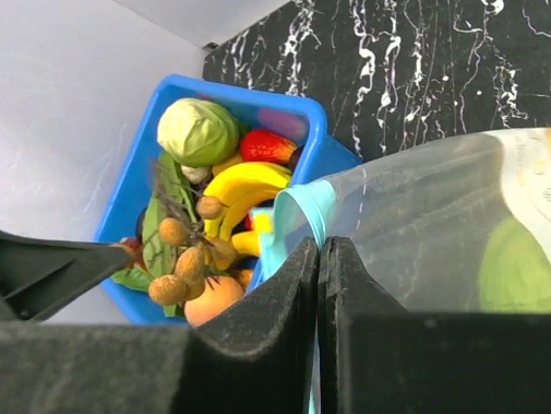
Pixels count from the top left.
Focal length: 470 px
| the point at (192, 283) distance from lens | 55 cm |
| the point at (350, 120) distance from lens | 58 cm |
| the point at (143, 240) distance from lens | 65 cm |
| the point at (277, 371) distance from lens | 7 cm |
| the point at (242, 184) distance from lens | 58 cm |
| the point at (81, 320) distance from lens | 73 cm |
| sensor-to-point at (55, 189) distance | 74 cm |
